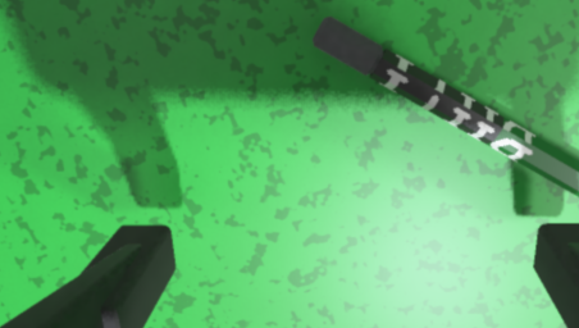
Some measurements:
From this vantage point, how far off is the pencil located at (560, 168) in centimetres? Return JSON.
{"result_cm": 10.5}
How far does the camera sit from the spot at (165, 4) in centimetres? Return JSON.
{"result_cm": 11.1}
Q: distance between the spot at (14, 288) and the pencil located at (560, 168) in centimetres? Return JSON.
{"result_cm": 13.7}
